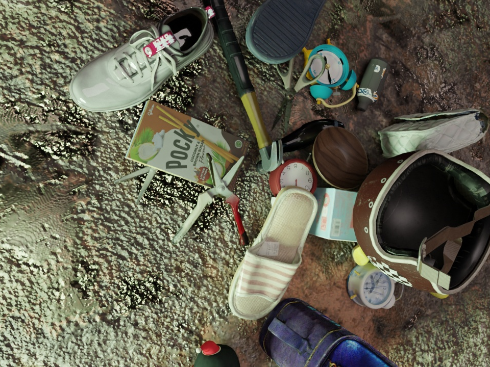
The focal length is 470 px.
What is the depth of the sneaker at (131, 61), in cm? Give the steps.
Edges: (77, 104), (210, 21)
Actual size across the line of sight: about 24.9 cm
Size in pixels = sqrt((210 - 77)^2 + (104 - 21)^2) = 157 px
Depth = focal length * actual size / size in pixels = 470 * 24.9 / 157 = 74.5 cm
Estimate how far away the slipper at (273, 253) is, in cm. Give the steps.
Edges: (307, 190), (241, 318)
Actual size across the line of sight: about 25.9 cm
Size in pixels = sqrt((307 - 241)^2 + (318 - 190)^2) = 144 px
Depth = focal length * actual size / size in pixels = 470 * 25.9 / 144 = 84.5 cm
